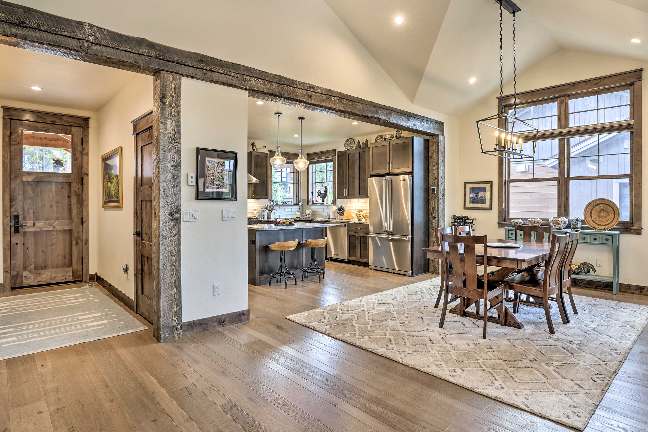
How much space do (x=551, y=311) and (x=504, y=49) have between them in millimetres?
3756

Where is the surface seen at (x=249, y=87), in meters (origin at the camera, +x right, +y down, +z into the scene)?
(-0.80, -1.38, 4.01)

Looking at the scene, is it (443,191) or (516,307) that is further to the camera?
(443,191)

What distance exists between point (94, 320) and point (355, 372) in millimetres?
2972

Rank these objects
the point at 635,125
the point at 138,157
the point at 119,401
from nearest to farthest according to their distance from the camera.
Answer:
the point at 119,401, the point at 138,157, the point at 635,125

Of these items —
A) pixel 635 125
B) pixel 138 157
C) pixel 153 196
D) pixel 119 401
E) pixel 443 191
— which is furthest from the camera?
pixel 443 191

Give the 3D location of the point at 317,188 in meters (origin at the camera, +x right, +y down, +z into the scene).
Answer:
(-0.19, -0.70, 9.70)

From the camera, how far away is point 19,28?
103 inches

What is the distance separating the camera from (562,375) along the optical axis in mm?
2946

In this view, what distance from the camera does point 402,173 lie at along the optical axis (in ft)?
23.0

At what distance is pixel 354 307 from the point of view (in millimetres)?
4705

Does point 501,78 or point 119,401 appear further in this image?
point 501,78

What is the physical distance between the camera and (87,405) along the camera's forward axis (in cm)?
239

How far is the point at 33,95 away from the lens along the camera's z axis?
201 inches

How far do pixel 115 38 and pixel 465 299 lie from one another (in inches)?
171

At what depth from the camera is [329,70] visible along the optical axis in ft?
16.1

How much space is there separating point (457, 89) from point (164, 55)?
4746mm

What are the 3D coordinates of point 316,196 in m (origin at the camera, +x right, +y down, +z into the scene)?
(-0.21, -0.51, 9.72)

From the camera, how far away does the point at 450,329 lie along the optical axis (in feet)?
13.0

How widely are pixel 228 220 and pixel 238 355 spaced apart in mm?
1383

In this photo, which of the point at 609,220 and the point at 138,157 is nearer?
the point at 138,157

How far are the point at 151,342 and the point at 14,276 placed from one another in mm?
3680

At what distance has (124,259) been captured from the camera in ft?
15.9
